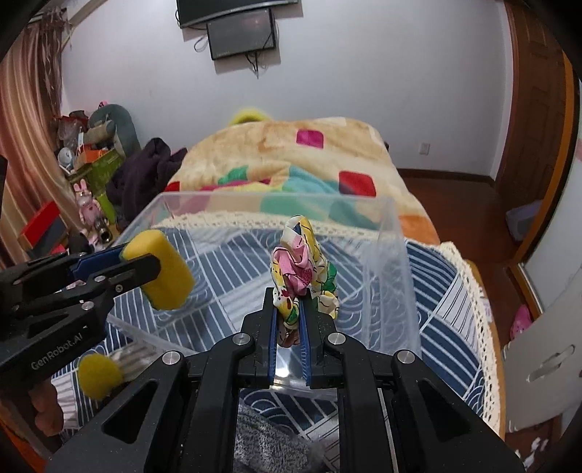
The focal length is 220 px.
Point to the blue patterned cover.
[437, 291]
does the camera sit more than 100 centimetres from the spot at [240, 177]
no
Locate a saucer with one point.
no saucer visible
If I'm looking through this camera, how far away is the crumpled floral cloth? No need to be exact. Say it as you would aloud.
eleven centimetres
